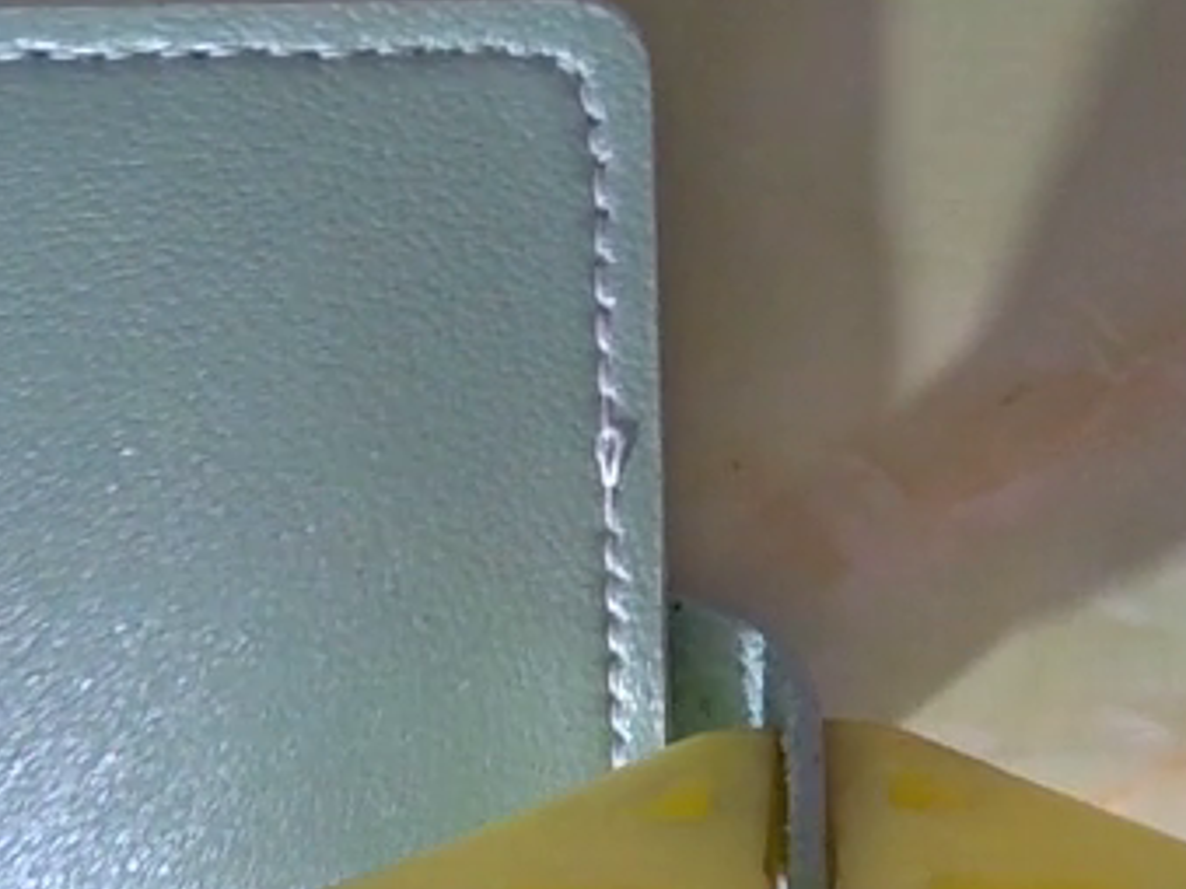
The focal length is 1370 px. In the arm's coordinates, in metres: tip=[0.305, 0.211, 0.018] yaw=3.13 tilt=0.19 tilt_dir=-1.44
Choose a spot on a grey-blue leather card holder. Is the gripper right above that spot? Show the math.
Grey-blue leather card holder: at (176, 362)
Spot straight below the gripper: (799, 740)
Offset right in the image ≈ -0.038 m
Offset up in the image ≈ 0.032 m
Image right, in the arm's axes = (cos(yaw), sin(yaw)) = (cos(3.13), sin(3.13)) = (-1.000, 0.012)
Image up, in the arm's axes = (-sin(yaw), cos(yaw)) = (-0.012, -1.000)
Move = offset right · image right + offset up · image up = -0.038 · (-1.000, 0.012) + 0.032 · (-0.012, -1.000) = (0.038, -0.032) m
Target = tip + move = (0.305, 0.211) + (0.038, -0.032) = (0.343, 0.179) m
Length of the move = √(0.038² + (-0.032)²) = 0.050 m
Lined up (within 0.02 m)? 0.050 ≥ 0.02, so no
